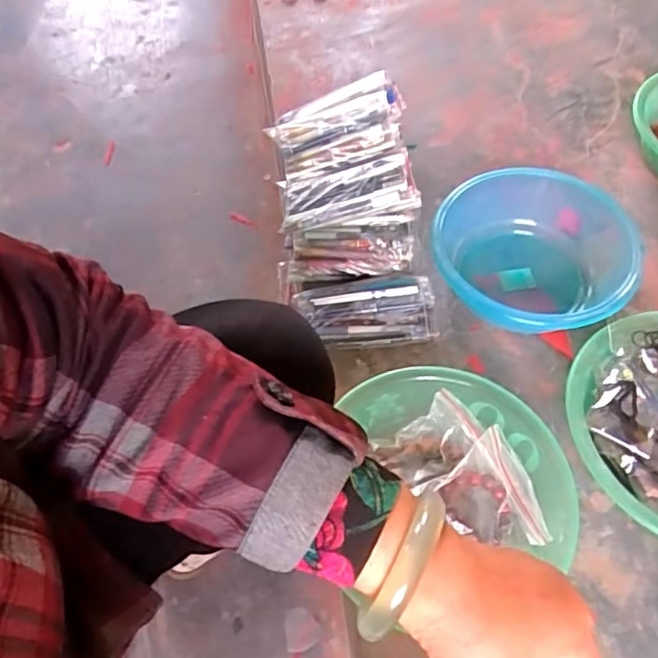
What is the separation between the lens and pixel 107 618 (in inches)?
15.48

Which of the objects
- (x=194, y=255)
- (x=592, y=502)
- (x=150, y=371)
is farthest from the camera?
(x=194, y=255)

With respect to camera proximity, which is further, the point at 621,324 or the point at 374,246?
the point at 374,246

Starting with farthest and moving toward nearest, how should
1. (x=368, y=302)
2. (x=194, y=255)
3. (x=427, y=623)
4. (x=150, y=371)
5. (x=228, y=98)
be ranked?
(x=228, y=98) > (x=194, y=255) > (x=368, y=302) > (x=150, y=371) > (x=427, y=623)

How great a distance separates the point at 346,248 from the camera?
0.692 metres

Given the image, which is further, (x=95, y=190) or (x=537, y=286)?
(x=95, y=190)

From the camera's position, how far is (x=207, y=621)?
2.305 ft

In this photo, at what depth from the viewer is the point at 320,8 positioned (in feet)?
3.346

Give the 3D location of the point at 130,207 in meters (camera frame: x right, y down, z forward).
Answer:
(-0.402, -0.247, 1.126)

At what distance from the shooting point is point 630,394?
569 millimetres

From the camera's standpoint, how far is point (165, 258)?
1.069 metres

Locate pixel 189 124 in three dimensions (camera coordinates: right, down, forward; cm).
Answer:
(-28.0, -41.0, 111.8)

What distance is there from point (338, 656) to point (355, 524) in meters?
0.517

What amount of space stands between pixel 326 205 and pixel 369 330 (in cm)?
15.4

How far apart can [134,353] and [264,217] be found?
746 millimetres

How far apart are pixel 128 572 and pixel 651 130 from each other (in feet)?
2.690

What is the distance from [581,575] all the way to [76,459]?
0.475m

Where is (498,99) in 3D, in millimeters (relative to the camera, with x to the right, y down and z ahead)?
(257, -351, 879)

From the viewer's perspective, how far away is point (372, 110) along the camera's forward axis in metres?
0.716

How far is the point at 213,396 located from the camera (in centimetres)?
28.9

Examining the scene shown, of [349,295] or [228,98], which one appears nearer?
[349,295]

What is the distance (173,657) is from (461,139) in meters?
0.786

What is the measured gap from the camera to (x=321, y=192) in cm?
67.5
